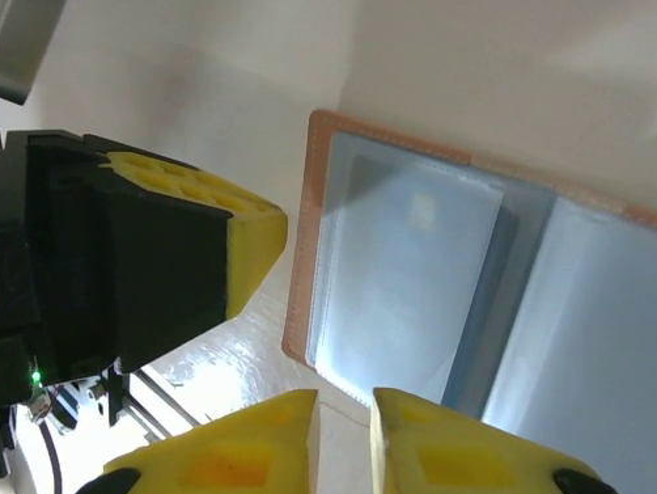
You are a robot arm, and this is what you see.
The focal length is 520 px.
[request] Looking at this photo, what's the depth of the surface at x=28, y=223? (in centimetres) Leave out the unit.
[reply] 11.0
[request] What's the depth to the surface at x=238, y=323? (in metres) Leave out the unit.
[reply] 0.245
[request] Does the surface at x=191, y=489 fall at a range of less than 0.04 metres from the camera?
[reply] no
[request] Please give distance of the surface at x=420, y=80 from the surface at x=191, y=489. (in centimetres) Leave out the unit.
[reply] 12.8
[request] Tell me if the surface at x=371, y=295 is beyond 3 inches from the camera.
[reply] yes
